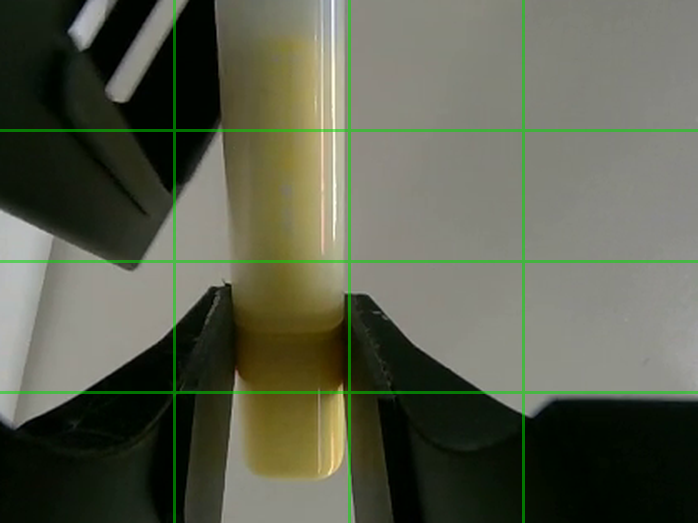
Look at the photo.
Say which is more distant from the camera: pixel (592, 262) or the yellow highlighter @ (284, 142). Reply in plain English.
Pixel (592, 262), by depth.
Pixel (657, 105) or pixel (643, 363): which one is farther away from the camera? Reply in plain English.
Probably pixel (643, 363).
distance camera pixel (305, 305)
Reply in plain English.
I'd estimate 5.3 inches.
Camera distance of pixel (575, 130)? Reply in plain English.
Its depth is about 13.6 inches.
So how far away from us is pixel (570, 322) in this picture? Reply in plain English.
Around 16.0 inches.
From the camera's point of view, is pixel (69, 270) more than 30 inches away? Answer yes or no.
no
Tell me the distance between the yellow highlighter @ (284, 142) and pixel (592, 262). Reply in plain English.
That's roughly 11.9 inches.
